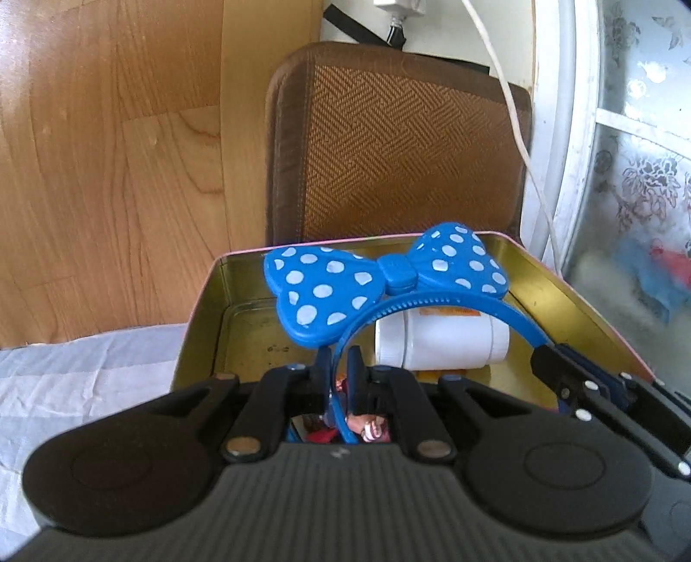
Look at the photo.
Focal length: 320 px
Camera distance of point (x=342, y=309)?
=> roughly 15.9cm
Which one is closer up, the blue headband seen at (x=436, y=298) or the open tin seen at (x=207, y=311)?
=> the blue headband
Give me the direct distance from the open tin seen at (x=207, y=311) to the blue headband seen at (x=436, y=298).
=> roughly 17.1cm
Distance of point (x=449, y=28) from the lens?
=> roughly 27.0cm
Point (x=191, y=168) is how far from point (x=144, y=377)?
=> roughly 19.1cm
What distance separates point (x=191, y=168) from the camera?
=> roughly 25.6cm
